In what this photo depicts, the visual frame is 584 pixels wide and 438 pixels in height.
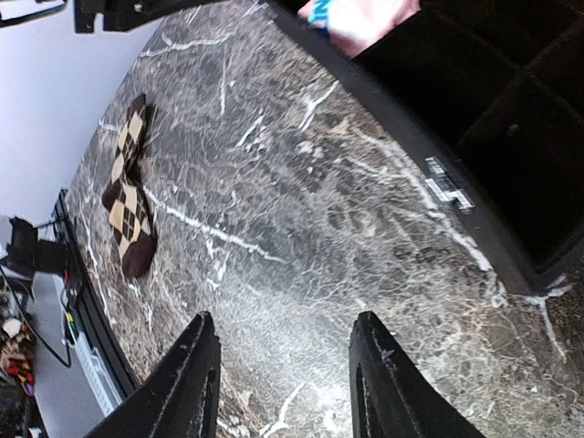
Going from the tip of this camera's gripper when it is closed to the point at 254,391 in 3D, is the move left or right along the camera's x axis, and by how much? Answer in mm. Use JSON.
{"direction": "left", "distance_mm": 26}

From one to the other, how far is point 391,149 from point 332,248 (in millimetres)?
87

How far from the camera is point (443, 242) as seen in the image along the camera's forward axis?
0.19 m

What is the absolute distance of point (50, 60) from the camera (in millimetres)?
444

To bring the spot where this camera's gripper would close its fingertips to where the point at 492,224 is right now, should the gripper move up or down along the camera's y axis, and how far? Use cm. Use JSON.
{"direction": "up", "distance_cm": 2.8}

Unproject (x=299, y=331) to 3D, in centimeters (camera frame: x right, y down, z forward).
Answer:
(1.3, 8.6, 23.0)

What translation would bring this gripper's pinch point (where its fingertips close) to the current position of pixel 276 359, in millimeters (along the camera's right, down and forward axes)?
(-6, 83, 154)

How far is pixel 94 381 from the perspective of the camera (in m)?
0.37

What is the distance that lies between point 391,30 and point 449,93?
64mm

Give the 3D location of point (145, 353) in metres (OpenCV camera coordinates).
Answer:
(-0.162, 0.158, 0.323)

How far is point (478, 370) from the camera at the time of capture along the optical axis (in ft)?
0.51

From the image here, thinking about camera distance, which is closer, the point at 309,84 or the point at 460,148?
the point at 460,148

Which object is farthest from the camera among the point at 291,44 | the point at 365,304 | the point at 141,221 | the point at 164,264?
the point at 141,221

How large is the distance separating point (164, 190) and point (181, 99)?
0.432 feet

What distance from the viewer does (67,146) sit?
564mm

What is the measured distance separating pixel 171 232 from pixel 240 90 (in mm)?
176

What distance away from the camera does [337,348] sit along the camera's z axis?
0.695ft

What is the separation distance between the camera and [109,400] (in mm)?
346

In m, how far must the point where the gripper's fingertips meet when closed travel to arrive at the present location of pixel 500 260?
0.12

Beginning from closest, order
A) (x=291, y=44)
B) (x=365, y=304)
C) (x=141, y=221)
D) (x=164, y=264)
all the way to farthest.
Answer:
1. (x=365, y=304)
2. (x=291, y=44)
3. (x=164, y=264)
4. (x=141, y=221)

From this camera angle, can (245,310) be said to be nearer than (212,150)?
Yes

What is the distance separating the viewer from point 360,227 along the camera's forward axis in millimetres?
223

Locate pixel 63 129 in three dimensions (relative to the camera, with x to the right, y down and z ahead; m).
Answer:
(-0.471, -0.195, 0.539)

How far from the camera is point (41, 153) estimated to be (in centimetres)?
53.3

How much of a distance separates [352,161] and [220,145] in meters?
0.15

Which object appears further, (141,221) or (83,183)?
(83,183)
